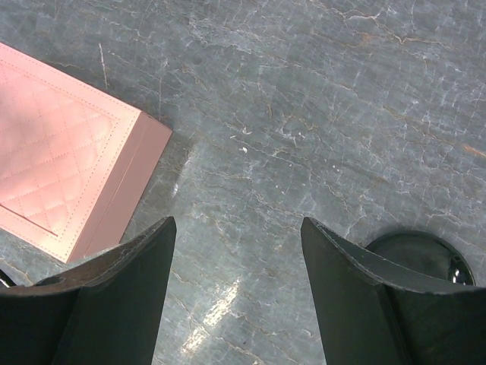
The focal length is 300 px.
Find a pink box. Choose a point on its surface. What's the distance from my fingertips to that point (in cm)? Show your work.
Where the fingertips would meet: at (237, 224), depth: about 14.9 cm
Pink box: at (81, 151), depth: about 29.9 cm
Forward = object depth - fingertip depth = 29.9 - 14.9 = 15.0 cm
Right of the fingertips: about -16.1 cm
Down from the fingertips: about -5.3 cm
Distance = sqrt(forward^2 + right^2 + down^2) = sqrt(15.0^2 + (-16.1)^2 + (-5.3)^2) = 22.6 cm
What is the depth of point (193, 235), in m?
0.395
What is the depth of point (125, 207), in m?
0.366
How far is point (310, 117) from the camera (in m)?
0.387
